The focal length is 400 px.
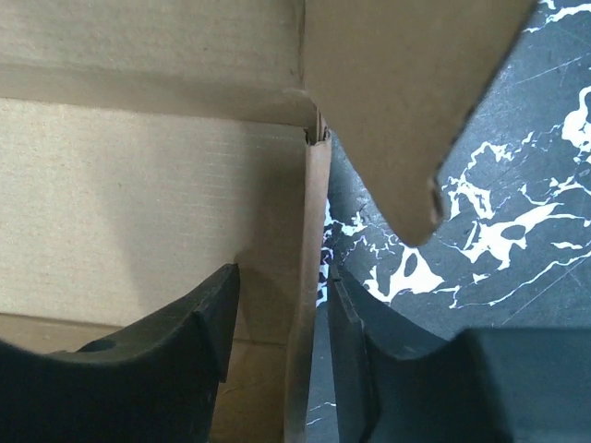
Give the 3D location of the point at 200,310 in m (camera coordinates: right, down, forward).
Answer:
(-0.022, 0.021, 0.095)

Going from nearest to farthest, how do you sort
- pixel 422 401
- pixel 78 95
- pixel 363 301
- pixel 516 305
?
pixel 422 401, pixel 363 301, pixel 78 95, pixel 516 305

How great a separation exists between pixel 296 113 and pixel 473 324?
0.11m

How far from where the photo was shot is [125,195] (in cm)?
15.7

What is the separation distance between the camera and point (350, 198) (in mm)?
157

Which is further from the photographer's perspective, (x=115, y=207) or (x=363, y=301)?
(x=115, y=207)

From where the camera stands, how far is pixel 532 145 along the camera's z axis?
151 mm

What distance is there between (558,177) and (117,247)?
0.577ft

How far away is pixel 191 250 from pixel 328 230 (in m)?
0.06

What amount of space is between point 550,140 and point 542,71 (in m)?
0.03

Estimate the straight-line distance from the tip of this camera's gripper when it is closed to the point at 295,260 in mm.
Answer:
13

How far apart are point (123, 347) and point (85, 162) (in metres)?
0.11

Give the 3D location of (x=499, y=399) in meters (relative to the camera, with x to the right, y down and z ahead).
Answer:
(0.016, 0.014, 0.030)

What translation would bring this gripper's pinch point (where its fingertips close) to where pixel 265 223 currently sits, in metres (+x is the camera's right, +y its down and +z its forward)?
(-0.006, -0.018, 0.008)

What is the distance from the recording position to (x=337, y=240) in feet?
0.53

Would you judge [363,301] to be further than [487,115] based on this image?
No

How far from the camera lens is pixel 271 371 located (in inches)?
6.39

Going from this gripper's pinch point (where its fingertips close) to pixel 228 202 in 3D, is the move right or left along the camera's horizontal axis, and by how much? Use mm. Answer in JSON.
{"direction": "left", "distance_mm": 20}

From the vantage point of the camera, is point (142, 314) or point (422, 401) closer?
point (422, 401)

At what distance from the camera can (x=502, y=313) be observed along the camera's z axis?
0.544 feet

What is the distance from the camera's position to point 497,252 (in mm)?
160

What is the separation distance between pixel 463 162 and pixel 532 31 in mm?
51

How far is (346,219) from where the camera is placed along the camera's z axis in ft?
0.52

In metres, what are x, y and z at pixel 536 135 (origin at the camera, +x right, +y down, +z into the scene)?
(0.092, -0.033, 0.150)

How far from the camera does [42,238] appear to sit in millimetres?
162

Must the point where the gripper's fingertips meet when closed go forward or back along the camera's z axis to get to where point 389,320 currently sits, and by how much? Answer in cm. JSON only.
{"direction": "back", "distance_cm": 6.1}

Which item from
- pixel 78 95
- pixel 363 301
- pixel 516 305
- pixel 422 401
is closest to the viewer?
pixel 422 401
